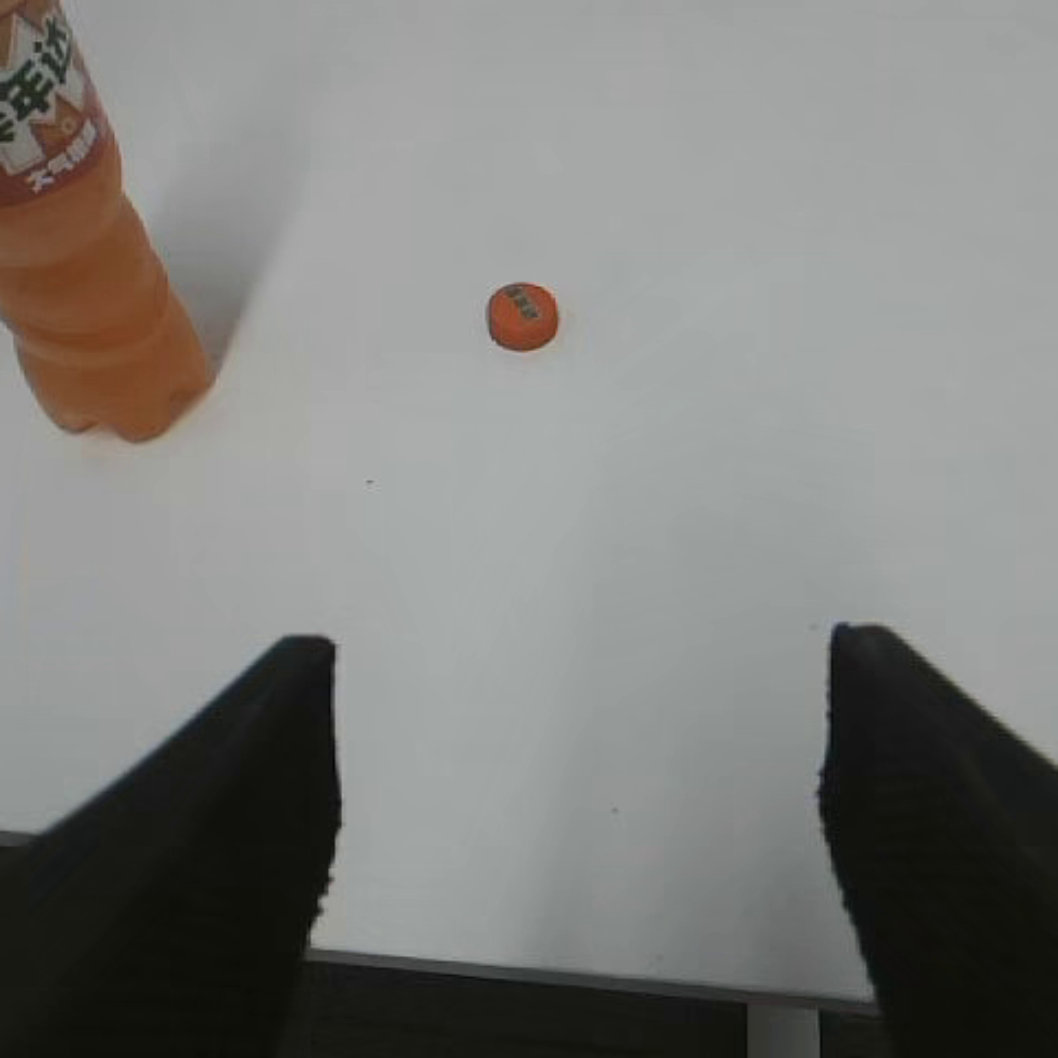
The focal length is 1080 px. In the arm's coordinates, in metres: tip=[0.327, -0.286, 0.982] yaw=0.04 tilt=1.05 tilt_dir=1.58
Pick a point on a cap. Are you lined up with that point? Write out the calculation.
Cap: pixel (521, 314)
Spot straight below the gripper: (545, 1047)
Offset right in the picture ≈ -0.011 m
Offset up in the picture ≈ 0.267 m
Picture right, in the arm's axes = (cos(yaw), sin(yaw)) = (cos(0.04), sin(0.04)) = (0.999, 0.040)
Picture up, in the arm's axes = (-sin(yaw), cos(yaw)) = (-0.040, 0.999)
Move = offset right · picture right + offset up · picture up = -0.011 · (0.999, 0.040) + 0.267 · (-0.040, 0.999) = (-0.022, 0.266) m
Target = tip + move = (0.327, -0.286) + (-0.022, 0.266) = (0.305, -0.020) m
Length of the move = √((-0.022)² + 0.266²) = 0.267 m
Lined up (within 0.02 m)? 0.267 ≥ 0.02, so no
